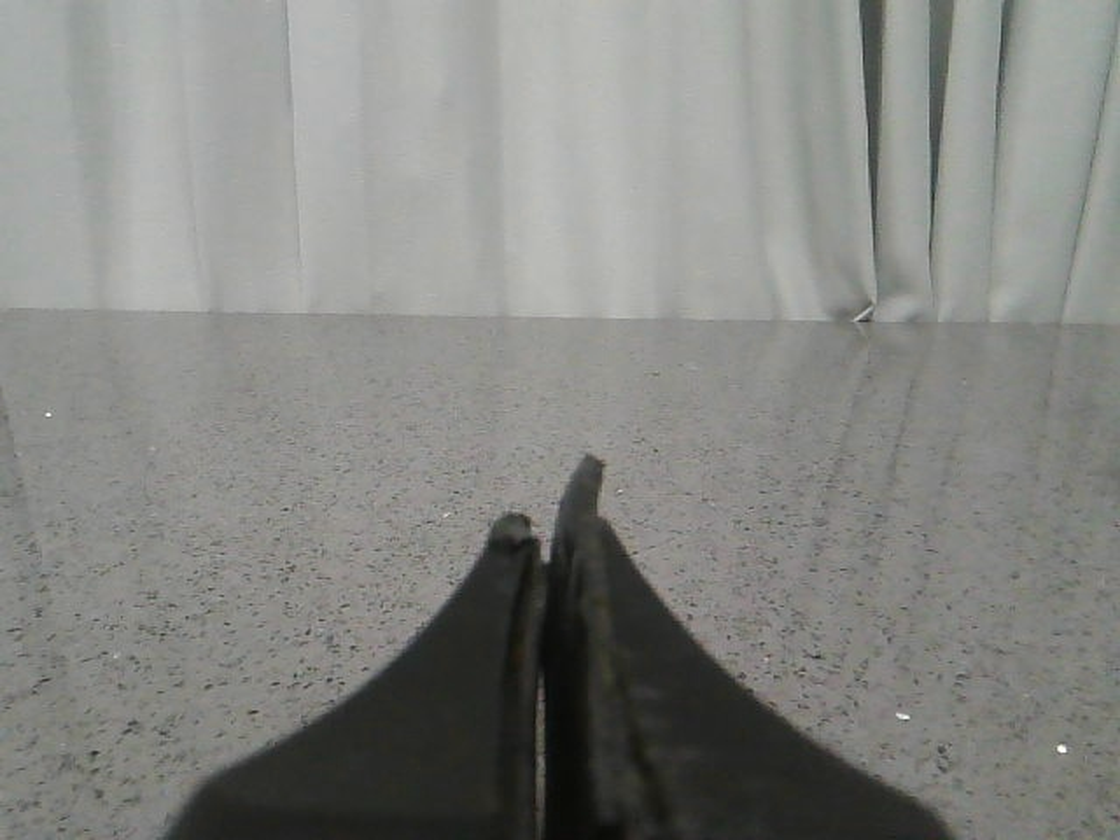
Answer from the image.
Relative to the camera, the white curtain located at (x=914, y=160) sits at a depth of seven hundred fifty-six millimetres.
